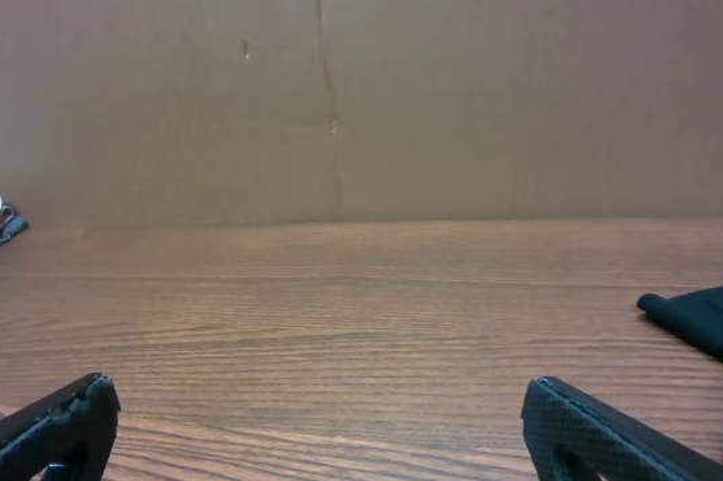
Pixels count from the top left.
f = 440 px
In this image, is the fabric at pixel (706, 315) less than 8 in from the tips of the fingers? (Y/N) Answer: N.
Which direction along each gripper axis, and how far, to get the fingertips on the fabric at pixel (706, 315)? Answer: 12.6 in right, 5.3 in down, 9.1 in forward.
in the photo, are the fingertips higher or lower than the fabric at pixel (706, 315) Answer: Lower.
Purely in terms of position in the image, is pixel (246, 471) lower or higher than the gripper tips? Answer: Lower.
